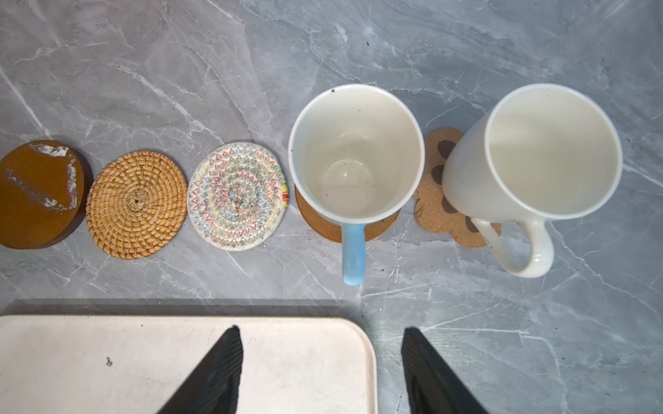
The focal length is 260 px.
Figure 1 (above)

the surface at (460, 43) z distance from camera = 29 cm
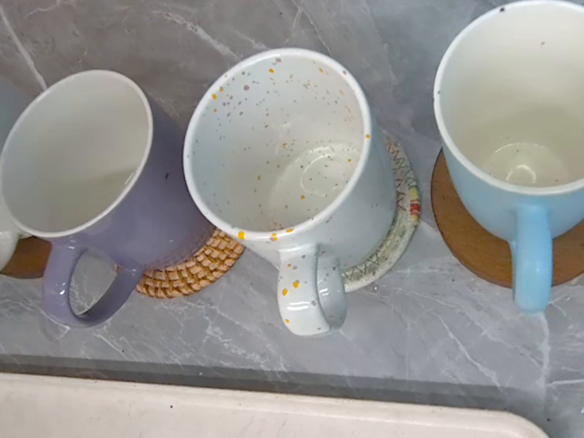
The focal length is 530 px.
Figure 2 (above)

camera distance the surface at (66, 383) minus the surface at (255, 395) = 5 cm
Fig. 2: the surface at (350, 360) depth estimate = 30 cm
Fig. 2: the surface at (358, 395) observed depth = 30 cm
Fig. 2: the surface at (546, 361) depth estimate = 26 cm
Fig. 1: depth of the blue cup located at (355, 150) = 24 cm
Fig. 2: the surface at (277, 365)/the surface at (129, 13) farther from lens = the surface at (129, 13)
